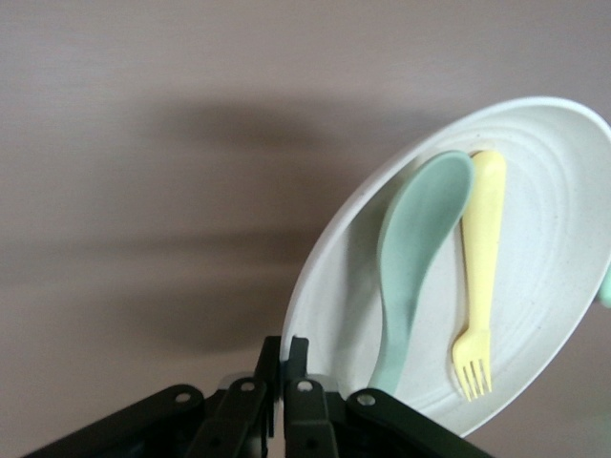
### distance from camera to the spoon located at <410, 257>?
0.165 metres

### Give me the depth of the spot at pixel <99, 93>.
0.230 metres

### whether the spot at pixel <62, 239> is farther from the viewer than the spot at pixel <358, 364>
Yep

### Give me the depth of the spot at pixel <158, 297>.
0.283 metres

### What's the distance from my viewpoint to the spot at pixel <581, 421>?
0.531 metres

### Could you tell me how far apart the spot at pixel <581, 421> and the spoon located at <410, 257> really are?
0.569 metres

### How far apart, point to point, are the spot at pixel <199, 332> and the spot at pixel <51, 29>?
0.227 metres

